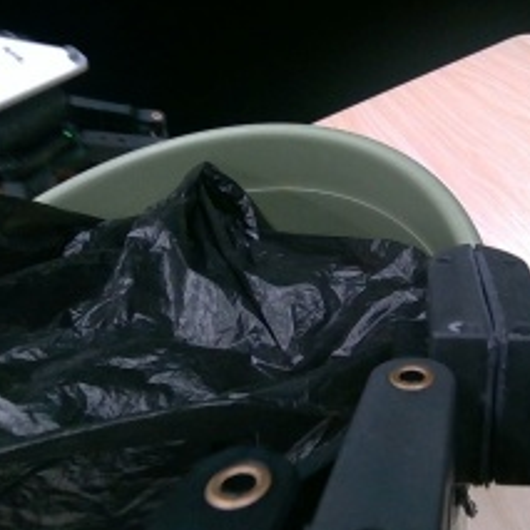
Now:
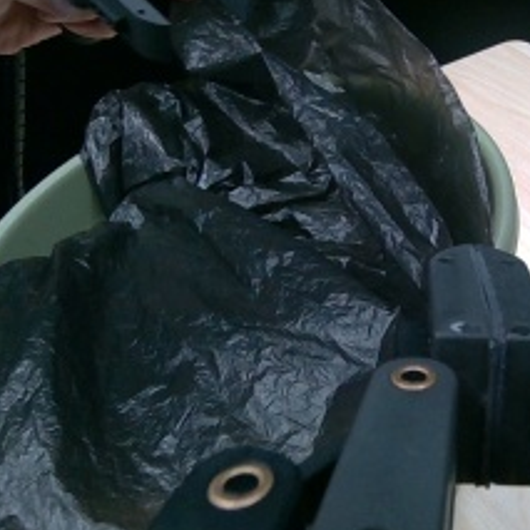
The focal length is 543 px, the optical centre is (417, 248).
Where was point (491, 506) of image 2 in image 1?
out of view
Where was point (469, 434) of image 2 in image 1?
on the gripper
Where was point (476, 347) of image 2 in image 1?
on the gripper
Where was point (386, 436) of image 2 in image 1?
on the gripper
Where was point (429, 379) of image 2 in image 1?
on the gripper
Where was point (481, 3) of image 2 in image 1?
out of view
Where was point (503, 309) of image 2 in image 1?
on the gripper
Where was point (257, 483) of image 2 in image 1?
on the gripper
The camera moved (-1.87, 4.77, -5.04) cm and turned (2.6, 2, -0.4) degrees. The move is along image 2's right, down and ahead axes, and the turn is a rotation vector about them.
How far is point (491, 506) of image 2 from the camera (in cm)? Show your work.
Match in image 1: out of view, so can't triangulate
Estimated depth ≈ 31.2 cm
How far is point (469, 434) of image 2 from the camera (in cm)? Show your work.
Match in image 1: it moves with the camera, so can't triangulate
Estimated depth ≈ 7.9 cm
